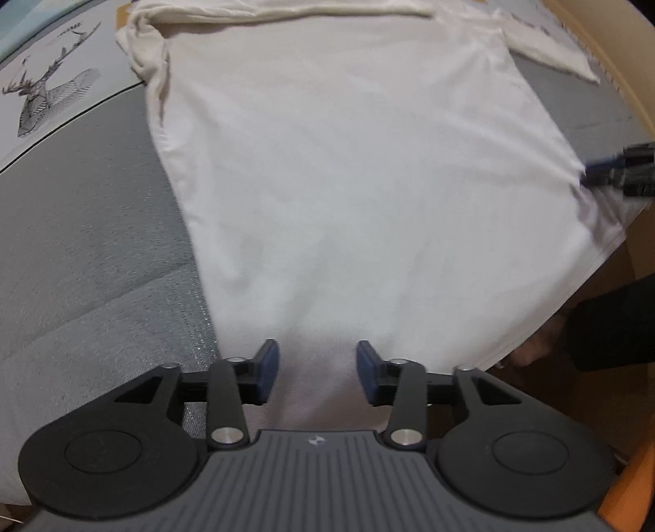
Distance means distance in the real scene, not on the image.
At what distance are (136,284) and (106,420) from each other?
0.144 m

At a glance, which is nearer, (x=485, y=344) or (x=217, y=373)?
(x=217, y=373)

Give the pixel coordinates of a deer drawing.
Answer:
(45, 94)

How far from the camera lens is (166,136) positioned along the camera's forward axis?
0.199 metres

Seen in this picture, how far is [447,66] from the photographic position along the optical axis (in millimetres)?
267

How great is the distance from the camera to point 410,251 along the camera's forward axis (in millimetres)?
212

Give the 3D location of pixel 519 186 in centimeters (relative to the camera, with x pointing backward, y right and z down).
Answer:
(-24.9, 19.3, -8.8)

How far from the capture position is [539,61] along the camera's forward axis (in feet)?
1.145

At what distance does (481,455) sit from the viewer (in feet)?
0.165

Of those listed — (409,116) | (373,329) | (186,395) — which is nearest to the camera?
(186,395)

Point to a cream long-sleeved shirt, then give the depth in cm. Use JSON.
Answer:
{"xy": [360, 172], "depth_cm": 21.8}

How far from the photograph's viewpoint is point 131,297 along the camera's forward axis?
17.4cm

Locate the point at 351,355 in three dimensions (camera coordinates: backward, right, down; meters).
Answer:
(-0.188, 0.017, 0.050)

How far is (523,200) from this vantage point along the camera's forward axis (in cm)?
24.7

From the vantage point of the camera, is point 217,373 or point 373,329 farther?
point 373,329

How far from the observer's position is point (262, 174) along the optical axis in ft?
0.672

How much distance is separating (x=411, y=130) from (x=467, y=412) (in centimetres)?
23.5

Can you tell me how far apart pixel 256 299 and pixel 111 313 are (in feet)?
0.339

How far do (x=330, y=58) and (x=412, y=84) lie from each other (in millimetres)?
83
